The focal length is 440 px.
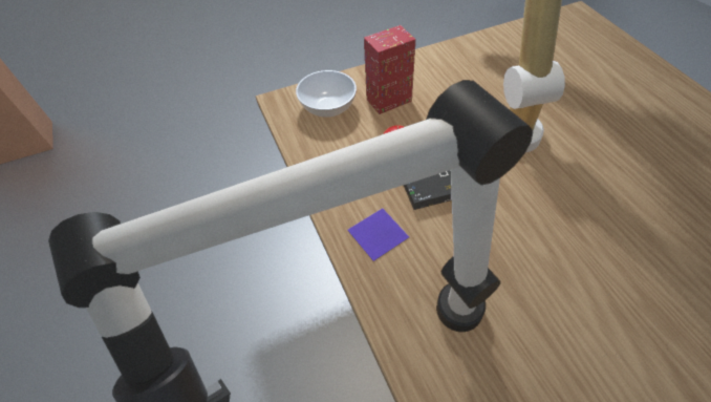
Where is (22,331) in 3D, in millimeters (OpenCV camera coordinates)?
(-1015, 398, 1432)

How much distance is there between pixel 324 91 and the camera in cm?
106.8

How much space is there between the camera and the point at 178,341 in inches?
54.27

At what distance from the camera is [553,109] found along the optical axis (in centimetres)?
100.8

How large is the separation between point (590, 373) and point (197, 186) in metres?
1.49

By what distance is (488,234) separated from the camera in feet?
1.56

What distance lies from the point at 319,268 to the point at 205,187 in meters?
0.58

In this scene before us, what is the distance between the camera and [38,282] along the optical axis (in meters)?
1.53

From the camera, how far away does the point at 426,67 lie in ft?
3.69

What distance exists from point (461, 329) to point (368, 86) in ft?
1.92

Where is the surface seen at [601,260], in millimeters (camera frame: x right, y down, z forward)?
(448, 109, 767)

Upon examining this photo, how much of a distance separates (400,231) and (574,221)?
0.34 meters

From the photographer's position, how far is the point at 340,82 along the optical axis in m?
1.06

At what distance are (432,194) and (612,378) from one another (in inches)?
17.18

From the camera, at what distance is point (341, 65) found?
2153 mm

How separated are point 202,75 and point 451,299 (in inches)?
73.86

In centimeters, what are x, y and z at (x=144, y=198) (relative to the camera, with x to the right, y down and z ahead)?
(-79.2, -0.9, 171.8)

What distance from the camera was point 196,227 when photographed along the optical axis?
38.2cm
